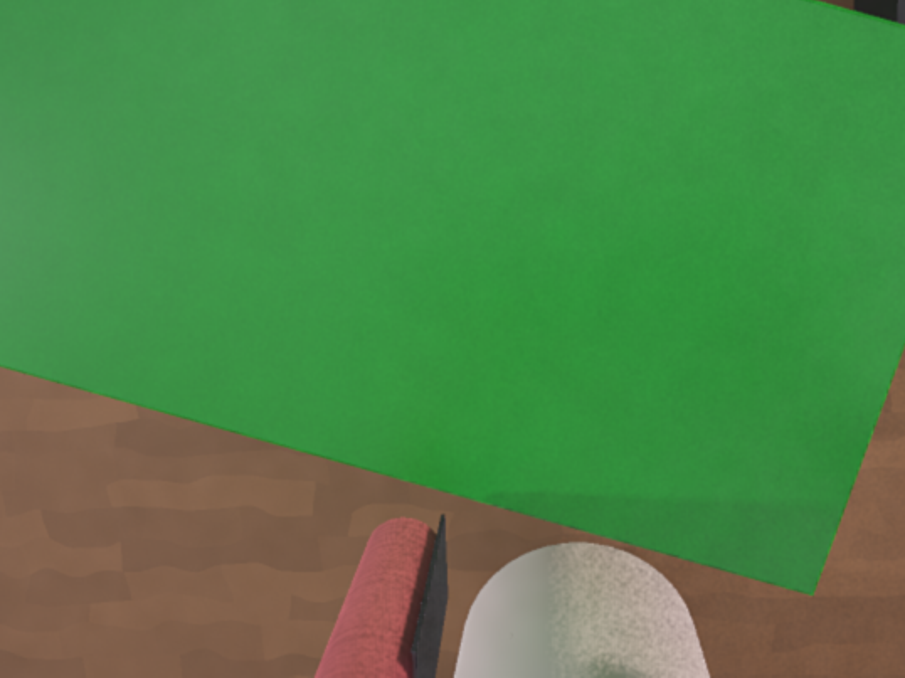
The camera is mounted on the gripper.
Checking the box at 465,197 against the point at 328,140, the one nearer my gripper is the box at 465,197.
